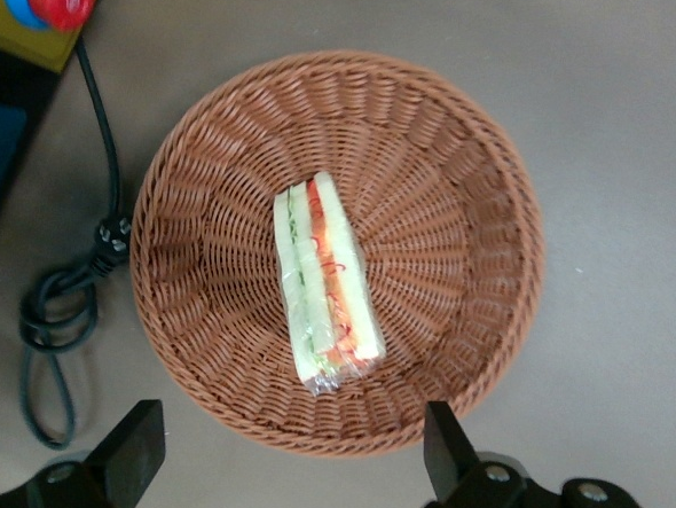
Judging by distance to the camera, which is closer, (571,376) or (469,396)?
(469,396)

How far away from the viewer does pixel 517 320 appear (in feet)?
1.03

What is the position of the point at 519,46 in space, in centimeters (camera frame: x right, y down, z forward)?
(14.0, -16.0, 34.6)

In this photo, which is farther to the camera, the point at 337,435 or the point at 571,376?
the point at 571,376

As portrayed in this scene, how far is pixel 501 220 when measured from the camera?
32.2cm

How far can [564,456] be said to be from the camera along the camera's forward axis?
1.283 ft

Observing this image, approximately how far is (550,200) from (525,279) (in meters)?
0.09

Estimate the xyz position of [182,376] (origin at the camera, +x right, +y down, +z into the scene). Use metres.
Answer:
(-0.116, 0.091, 0.326)

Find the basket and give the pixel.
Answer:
(465,166)

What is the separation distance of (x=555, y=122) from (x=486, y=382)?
209mm

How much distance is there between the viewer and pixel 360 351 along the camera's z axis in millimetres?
249

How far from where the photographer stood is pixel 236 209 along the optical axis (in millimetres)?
351

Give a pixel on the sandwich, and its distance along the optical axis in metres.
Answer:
(325,287), 0.272 metres

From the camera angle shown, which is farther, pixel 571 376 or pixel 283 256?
pixel 571 376

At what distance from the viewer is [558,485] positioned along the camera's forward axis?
0.40 metres

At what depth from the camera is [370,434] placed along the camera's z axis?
13.22 inches

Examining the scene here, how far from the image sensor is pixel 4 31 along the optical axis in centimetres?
27.2

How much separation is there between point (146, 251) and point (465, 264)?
24.2 cm

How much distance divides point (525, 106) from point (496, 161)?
0.09 m
